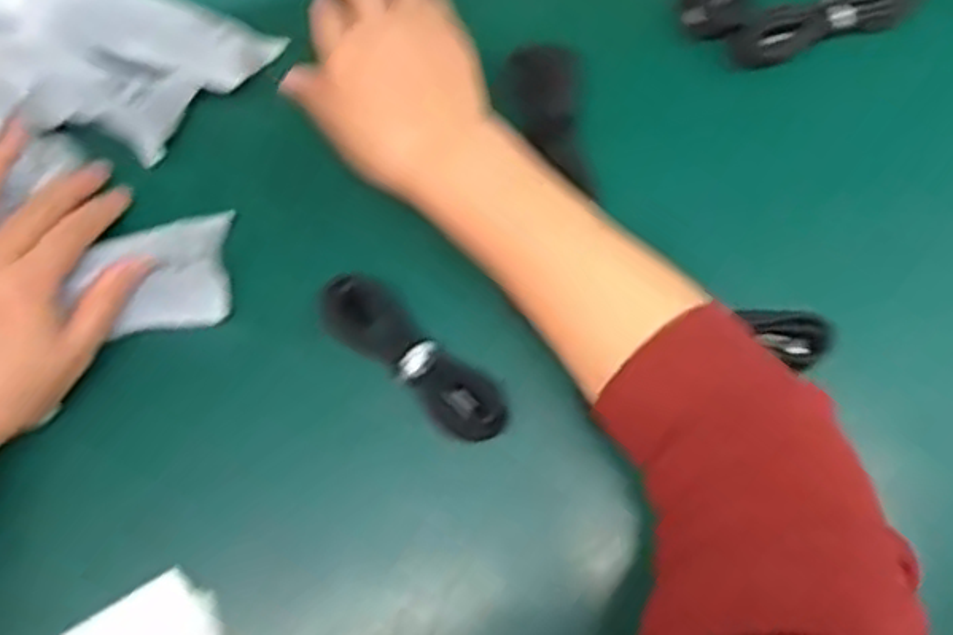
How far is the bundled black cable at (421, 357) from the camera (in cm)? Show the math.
Endpoints: (328, 283), (499, 433)
Real span ≈ 11.7 cm
Span in pixels = √((499 − 328)² + (433 − 283)²) = 227 px
Focal length ≈ 920 px
Distance from the camera = focal length × real span / span in pixels = 920 × 11.7 / 227 = 47.4 cm
